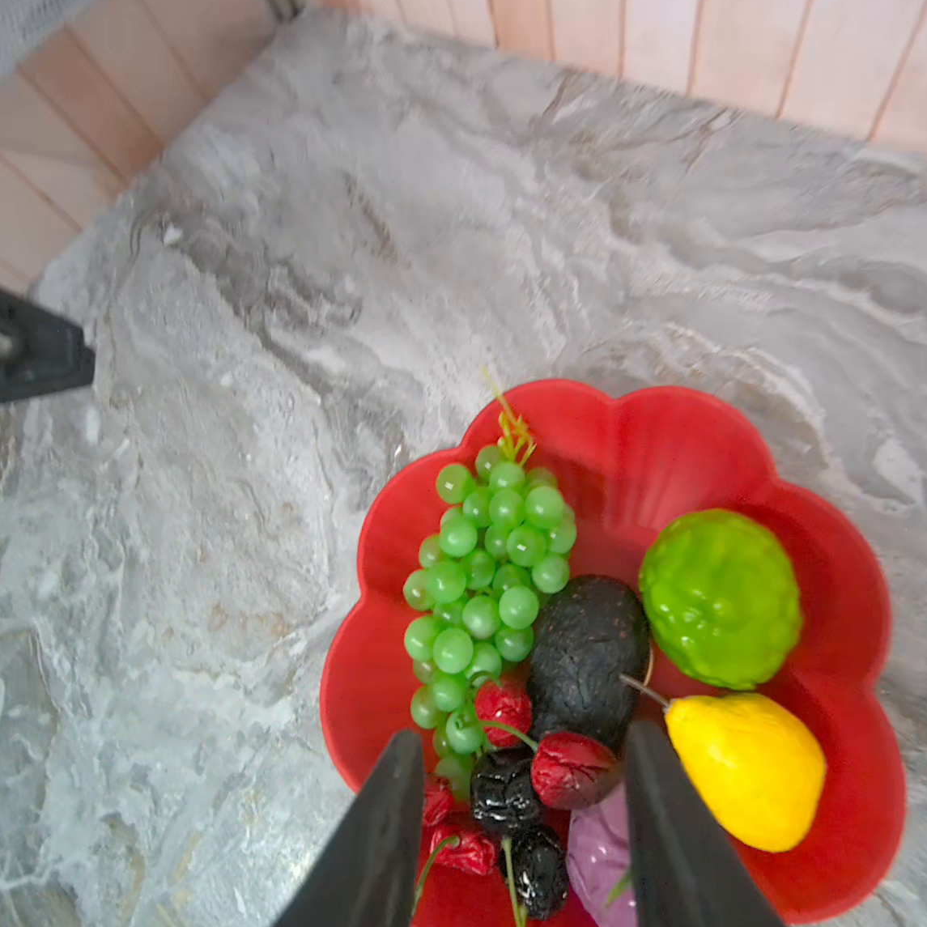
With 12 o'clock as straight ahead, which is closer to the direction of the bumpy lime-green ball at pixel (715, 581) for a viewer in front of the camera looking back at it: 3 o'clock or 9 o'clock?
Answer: 9 o'clock
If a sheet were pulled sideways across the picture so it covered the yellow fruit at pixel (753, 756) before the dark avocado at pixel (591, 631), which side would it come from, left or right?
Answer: right
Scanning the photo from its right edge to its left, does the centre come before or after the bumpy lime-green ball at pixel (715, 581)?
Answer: after
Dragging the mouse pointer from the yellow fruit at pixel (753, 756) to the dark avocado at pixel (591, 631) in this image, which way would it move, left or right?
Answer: left
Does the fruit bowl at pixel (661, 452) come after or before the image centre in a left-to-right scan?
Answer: after
